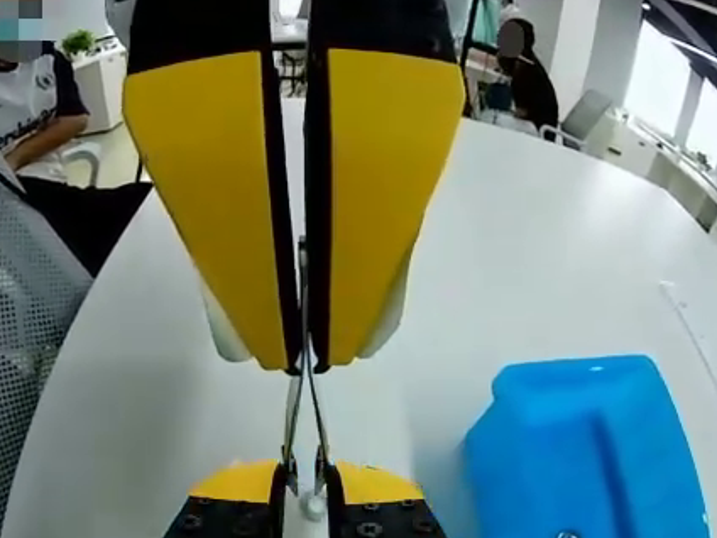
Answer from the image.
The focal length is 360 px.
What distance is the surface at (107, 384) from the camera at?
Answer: Looks like 14.8 centimetres.
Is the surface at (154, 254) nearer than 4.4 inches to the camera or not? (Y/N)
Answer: N.
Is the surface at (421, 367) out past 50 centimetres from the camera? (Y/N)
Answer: N.
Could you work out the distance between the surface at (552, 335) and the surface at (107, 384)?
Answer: ~28.4 centimetres
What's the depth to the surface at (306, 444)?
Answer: I'd estimate 14.9 centimetres.
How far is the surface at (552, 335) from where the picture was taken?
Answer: 22.7 centimetres, roughly.
